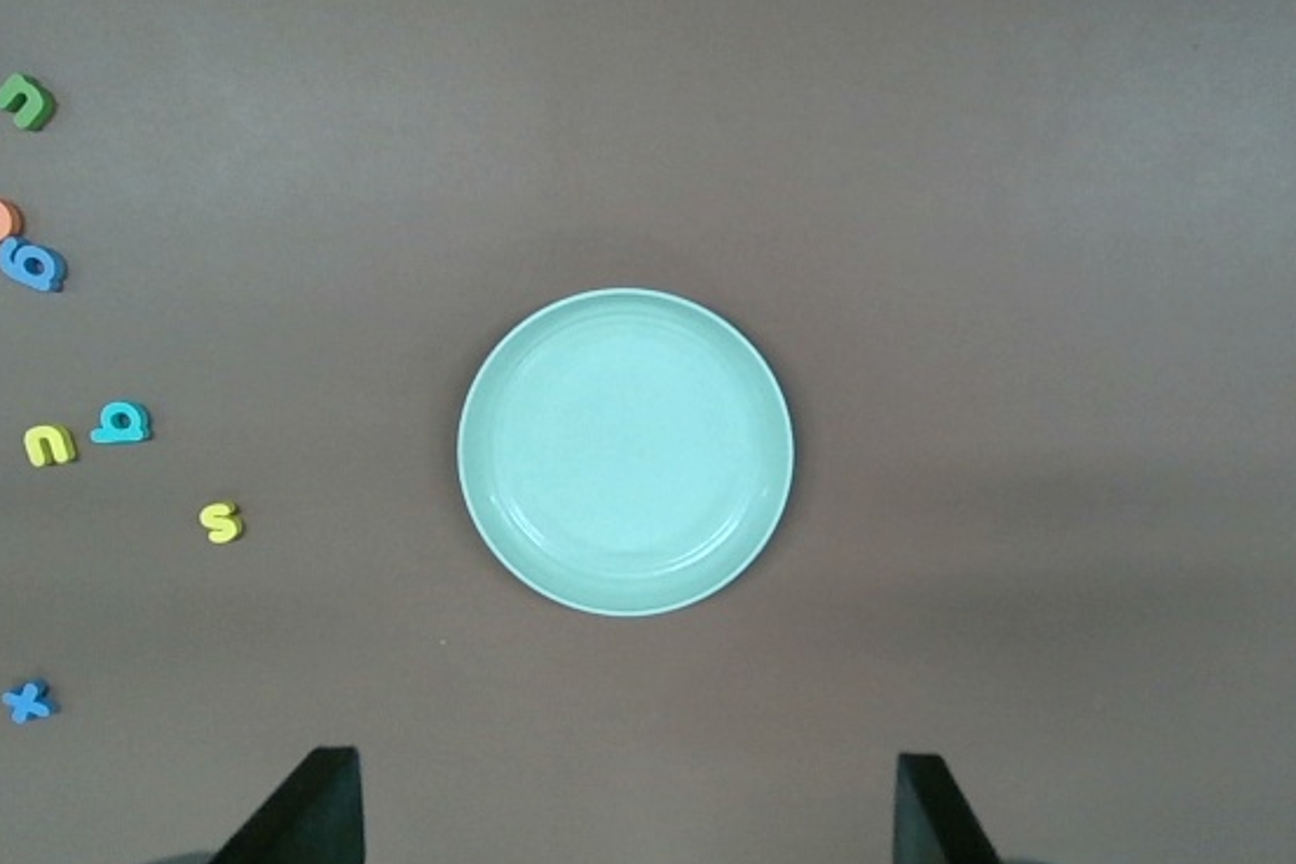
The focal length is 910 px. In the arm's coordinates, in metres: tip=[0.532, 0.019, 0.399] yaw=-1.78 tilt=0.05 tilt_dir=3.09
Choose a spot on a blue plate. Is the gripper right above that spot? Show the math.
Blue plate: pixel (626, 446)
Going straight down, the gripper lands at: (667, 433)
Offset right in the image ≈ -0.025 m
Offset up in the image ≈ -0.007 m
Image right, in the arm's axes = (cos(yaw), sin(yaw)) = (cos(-1.78), sin(-1.78)) = (-0.208, -0.978)
Image up, in the arm's axes = (-sin(yaw), cos(yaw)) = (0.978, -0.208)
Move = offset right × image right + offset up × image up = -0.025 × (-0.208, -0.978) + (-0.007) × (0.978, -0.208) = (-0.002, 0.026) m
Target = tip + move = (0.532, 0.019) + (-0.002, 0.026) = (0.530, 0.045) m
Distance to move = √((-0.002)² + 0.026²) = 0.026 m
Lined up (within 0.02 m)? 0.026 ≥ 0.02, so no
